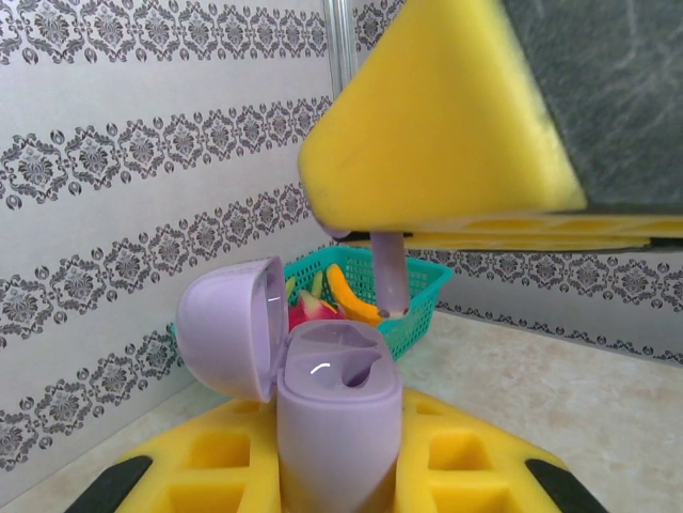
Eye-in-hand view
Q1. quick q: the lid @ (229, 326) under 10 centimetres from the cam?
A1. yes

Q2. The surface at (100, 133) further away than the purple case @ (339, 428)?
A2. yes

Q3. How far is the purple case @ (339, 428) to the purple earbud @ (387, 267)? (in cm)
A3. 2.9

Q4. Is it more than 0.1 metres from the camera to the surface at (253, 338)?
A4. no

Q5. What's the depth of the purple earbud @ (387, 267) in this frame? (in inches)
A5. 3.0

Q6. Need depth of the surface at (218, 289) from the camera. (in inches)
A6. 3.0

